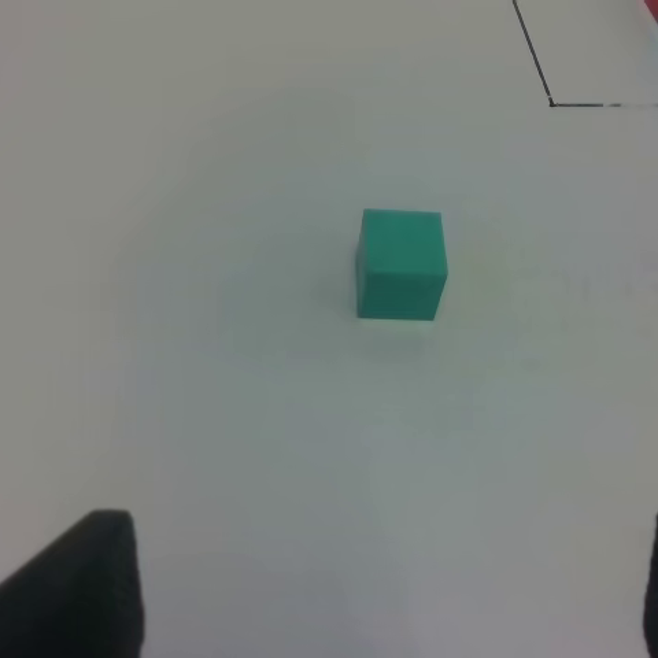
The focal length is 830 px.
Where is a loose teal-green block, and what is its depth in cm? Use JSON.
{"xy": [400, 265], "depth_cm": 39.5}
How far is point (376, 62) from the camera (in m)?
0.546
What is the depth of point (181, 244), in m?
0.443
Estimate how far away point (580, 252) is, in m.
0.471
